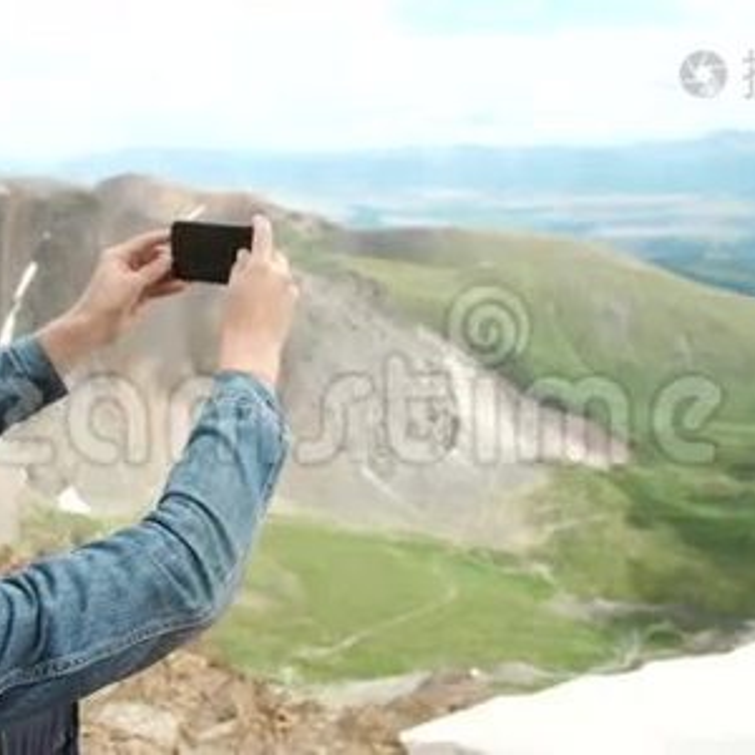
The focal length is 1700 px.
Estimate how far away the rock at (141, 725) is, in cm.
233.4
